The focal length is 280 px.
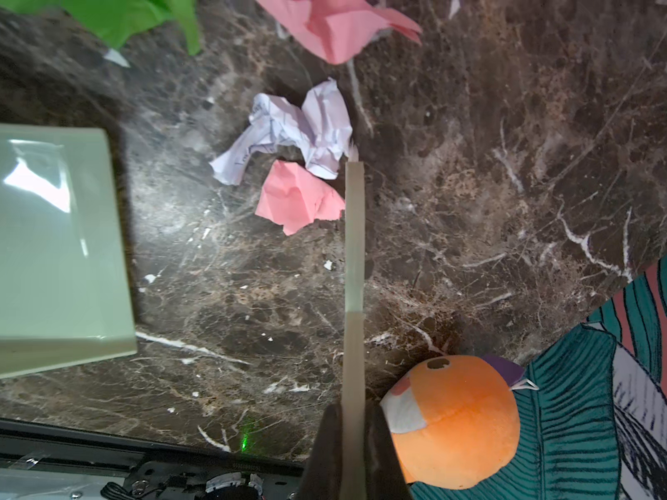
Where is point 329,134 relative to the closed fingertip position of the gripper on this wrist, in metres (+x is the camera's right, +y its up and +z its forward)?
(-0.006, 0.112, 0.063)

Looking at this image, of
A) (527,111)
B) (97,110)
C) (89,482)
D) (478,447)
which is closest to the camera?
(97,110)

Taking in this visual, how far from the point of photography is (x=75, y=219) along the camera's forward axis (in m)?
0.161

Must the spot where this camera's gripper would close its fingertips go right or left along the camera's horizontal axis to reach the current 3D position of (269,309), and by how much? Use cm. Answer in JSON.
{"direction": "left", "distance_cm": 5.3}

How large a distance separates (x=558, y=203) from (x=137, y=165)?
0.981 feet

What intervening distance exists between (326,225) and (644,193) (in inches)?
11.54

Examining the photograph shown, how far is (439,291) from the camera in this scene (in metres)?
0.246

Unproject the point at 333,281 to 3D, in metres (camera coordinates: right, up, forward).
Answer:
(0.001, -0.023, 0.217)

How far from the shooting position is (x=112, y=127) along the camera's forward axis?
0.474 ft

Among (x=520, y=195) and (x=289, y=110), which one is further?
(x=520, y=195)

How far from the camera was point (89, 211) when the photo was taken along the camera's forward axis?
0.526 feet

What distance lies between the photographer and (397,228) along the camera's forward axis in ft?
0.674

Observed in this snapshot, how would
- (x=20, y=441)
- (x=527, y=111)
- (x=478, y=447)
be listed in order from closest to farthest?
(x=527, y=111)
(x=478, y=447)
(x=20, y=441)

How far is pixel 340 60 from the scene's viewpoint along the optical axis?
13.5 cm

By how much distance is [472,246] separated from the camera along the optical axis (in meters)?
0.229

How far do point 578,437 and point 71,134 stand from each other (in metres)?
0.546

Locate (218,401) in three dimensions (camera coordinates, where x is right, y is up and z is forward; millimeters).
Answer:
(-103, -127, 255)

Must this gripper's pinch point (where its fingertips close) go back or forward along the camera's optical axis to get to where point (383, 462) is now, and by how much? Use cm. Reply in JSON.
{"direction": "back", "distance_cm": 2.7}

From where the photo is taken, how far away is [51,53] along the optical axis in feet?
0.423

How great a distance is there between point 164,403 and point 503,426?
11.10 inches

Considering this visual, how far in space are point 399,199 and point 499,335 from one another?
21.4 centimetres

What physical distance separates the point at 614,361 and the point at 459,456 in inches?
11.64

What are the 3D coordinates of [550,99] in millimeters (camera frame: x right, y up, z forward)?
(144, 93, 180)

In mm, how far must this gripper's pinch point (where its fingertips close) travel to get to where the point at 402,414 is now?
179

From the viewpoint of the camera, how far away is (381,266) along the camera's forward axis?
0.718 feet

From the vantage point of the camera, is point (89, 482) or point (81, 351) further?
point (89, 482)

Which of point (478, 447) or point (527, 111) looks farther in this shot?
point (478, 447)
